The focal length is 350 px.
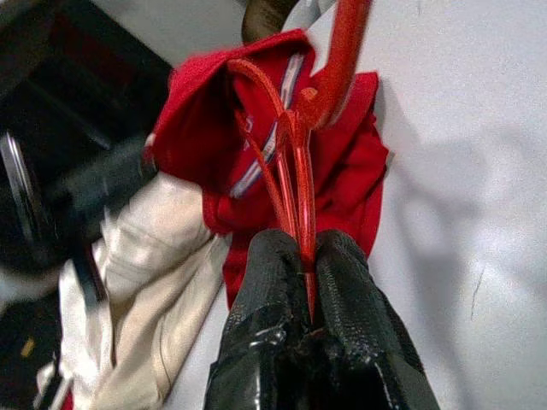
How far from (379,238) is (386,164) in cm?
6.4

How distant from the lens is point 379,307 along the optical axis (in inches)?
2.62

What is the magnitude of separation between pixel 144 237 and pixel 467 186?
1.202ft

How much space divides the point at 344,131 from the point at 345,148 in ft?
0.042

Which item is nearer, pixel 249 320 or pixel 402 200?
pixel 249 320

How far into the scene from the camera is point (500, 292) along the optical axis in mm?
161

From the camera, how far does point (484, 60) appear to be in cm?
24.2

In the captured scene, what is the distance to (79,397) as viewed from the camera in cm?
45.2

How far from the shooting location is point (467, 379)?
15.4cm

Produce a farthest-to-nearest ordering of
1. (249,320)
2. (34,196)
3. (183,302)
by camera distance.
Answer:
1. (183,302)
2. (34,196)
3. (249,320)

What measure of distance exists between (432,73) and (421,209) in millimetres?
129

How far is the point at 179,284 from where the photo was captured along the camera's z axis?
1.378 feet

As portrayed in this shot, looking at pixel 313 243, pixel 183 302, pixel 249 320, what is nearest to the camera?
pixel 249 320

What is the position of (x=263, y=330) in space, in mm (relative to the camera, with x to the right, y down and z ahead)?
(-2, 23, 60)

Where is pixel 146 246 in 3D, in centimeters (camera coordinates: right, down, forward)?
(-16.1, 5.7, 43.5)

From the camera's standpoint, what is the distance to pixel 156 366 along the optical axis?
355mm

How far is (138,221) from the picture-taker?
0.436 metres

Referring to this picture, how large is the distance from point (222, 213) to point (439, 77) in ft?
0.662

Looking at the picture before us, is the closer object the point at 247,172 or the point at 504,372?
the point at 504,372

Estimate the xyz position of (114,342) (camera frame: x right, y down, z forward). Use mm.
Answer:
(-211, 188, 456)

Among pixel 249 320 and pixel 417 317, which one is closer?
pixel 249 320

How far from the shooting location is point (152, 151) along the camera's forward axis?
0.192 meters

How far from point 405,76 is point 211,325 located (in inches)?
11.94
